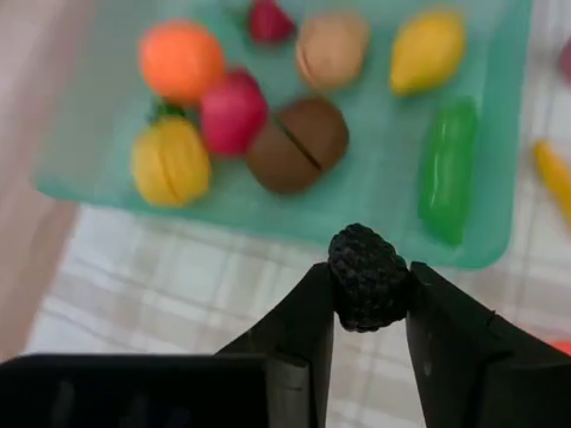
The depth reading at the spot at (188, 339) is 254 mm.
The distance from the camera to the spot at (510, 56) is 245 mm.
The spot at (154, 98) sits 307 mm from the camera.
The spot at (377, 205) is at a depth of 244 mm.
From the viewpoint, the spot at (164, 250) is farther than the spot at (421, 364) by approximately 204 mm.
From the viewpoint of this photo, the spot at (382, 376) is 220 mm away.
